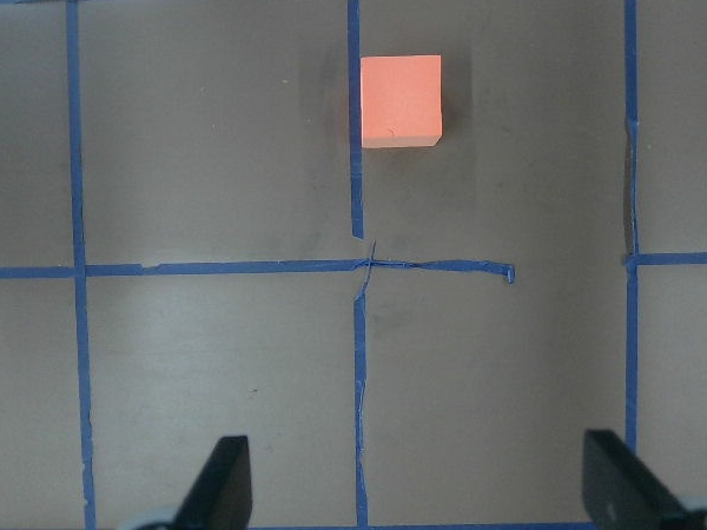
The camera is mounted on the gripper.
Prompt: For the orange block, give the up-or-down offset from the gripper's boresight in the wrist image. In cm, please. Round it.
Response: Should be 14 centimeters up.

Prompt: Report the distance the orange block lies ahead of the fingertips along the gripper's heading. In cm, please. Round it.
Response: It's 27 centimeters.

